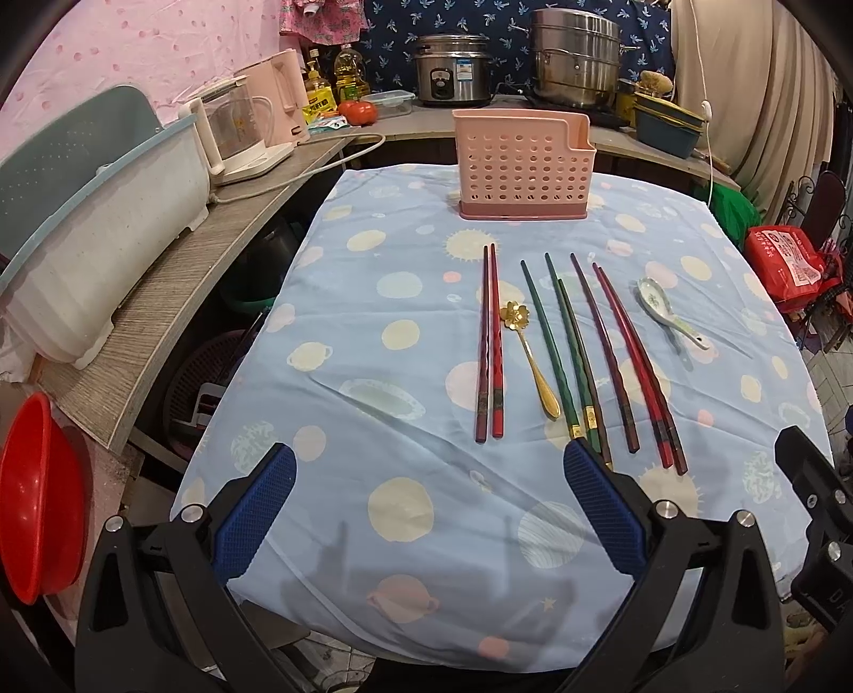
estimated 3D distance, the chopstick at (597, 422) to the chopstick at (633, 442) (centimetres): 3.4
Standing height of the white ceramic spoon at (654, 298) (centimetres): 2.0
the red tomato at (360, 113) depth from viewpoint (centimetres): 71.6
